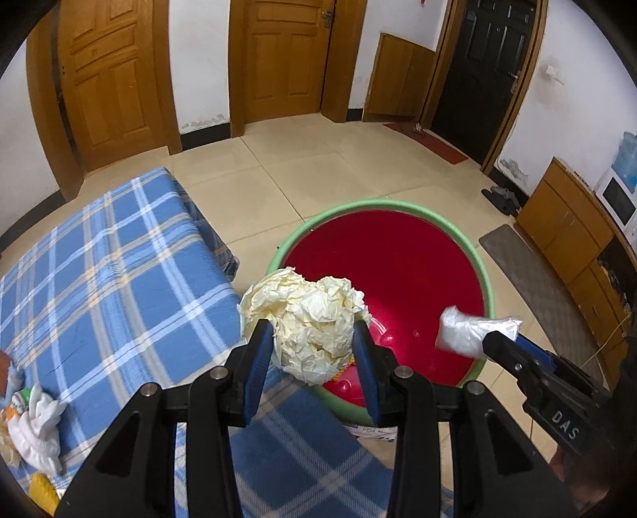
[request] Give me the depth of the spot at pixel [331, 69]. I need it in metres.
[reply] ~1.560 m.
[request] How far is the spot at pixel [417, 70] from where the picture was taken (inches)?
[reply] ~63.4 in.
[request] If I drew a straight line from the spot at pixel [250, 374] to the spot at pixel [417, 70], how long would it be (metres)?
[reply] ~2.596 m.
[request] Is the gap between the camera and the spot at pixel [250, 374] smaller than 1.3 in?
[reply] No.
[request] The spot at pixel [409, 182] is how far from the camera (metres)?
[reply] ~1.353 m.
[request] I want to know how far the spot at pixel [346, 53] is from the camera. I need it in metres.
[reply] ~1.366 m.
